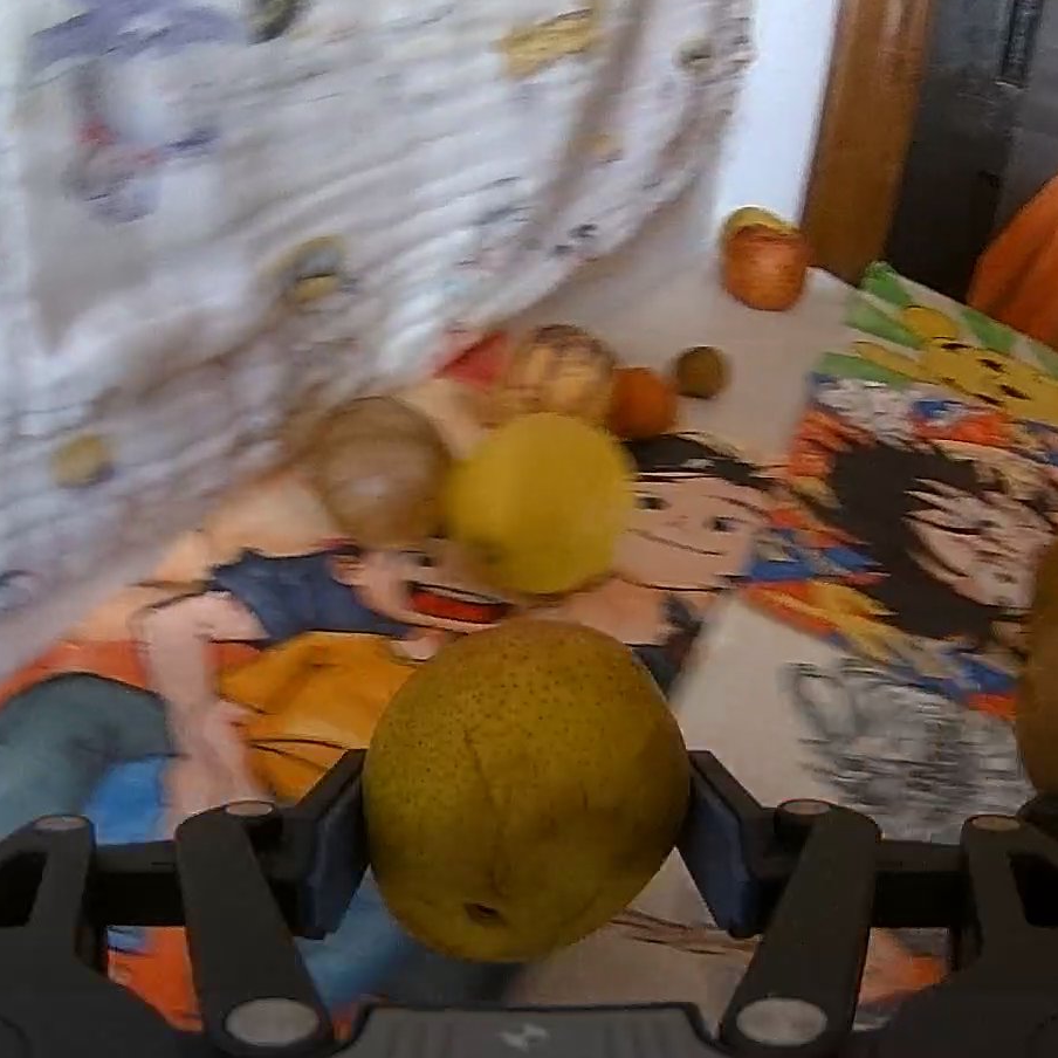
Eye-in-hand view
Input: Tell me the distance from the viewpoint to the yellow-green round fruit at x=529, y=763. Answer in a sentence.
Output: The camera sees the yellow-green round fruit at x=529, y=763 at a depth of 118 millimetres.
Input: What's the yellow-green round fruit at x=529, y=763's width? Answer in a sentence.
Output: The real width of the yellow-green round fruit at x=529, y=763 is roughly 51 millimetres.
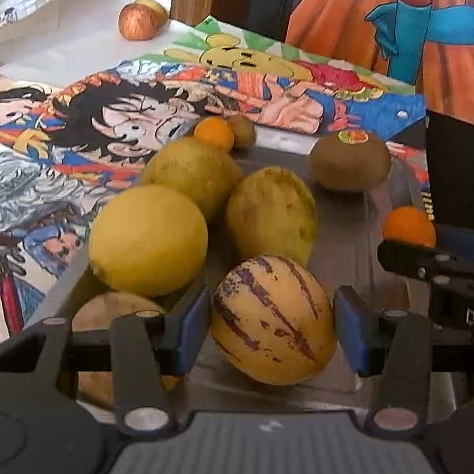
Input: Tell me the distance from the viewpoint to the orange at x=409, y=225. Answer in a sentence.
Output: The camera sees the orange at x=409, y=225 at a depth of 228 millimetres.
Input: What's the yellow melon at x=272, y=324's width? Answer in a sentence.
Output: The real width of the yellow melon at x=272, y=324 is roughly 41 millimetres.
